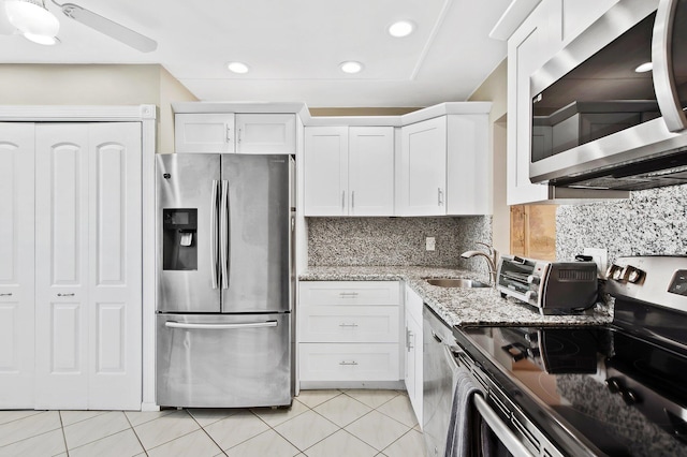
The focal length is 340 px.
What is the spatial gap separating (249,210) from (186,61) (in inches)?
44.3

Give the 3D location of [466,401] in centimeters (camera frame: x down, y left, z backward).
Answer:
(50, -36, -98)

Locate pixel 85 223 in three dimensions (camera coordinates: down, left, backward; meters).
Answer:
(-0.03, 1.78, -2.33)

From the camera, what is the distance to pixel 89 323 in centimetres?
235

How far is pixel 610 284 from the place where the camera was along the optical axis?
1.29 meters

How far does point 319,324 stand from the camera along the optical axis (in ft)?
8.53

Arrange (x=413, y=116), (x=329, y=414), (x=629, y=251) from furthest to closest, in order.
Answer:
(x=413, y=116) > (x=329, y=414) > (x=629, y=251)

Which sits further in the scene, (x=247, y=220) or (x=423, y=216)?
(x=423, y=216)

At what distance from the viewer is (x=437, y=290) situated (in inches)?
75.5

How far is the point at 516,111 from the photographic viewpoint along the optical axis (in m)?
1.61

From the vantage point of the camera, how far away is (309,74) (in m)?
2.53

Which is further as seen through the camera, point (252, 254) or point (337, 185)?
point (337, 185)

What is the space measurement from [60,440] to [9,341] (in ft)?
2.80

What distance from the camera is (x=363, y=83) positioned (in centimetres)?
266

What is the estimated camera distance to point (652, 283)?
1132mm

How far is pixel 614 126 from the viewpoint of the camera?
2.75 feet

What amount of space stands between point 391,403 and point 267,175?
184 centimetres

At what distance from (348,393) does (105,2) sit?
2852 millimetres

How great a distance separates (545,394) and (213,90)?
2.98m

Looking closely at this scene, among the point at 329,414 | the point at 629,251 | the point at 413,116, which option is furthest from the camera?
the point at 413,116

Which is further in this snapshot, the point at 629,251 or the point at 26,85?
the point at 26,85

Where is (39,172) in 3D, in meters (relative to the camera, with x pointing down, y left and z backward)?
(-0.39, 2.08, -2.32)

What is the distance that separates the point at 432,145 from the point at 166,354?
2.49 meters
